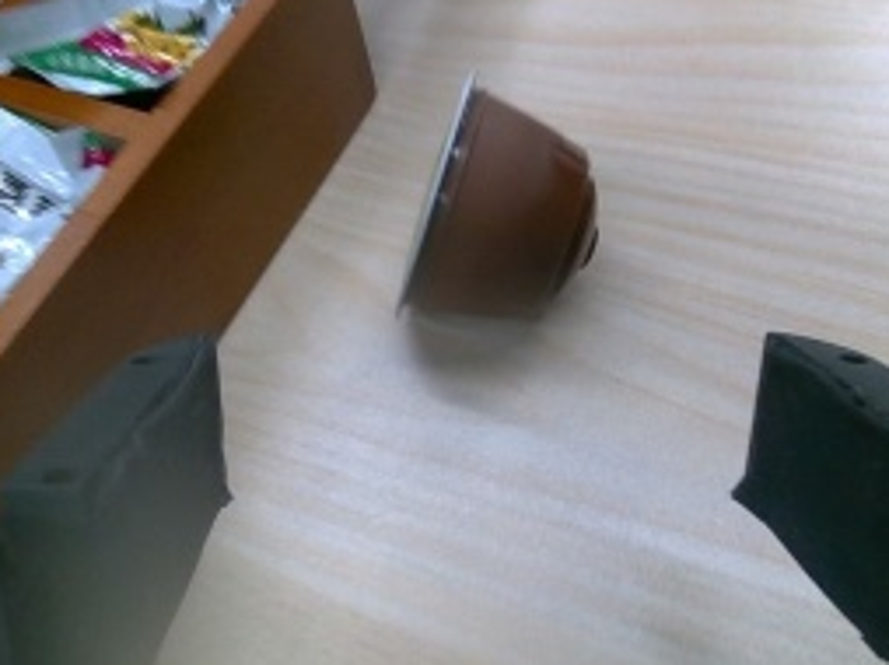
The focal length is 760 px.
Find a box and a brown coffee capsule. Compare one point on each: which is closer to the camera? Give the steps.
Box: pixel (204, 229), depth ≈ 16.4 cm
Brown coffee capsule: pixel (505, 208), depth ≈ 14.4 cm
Depths: 14.4 < 16.4
Closer to the camera: brown coffee capsule
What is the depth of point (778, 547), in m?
0.14
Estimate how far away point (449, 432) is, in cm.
16.2
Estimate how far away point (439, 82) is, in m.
0.21
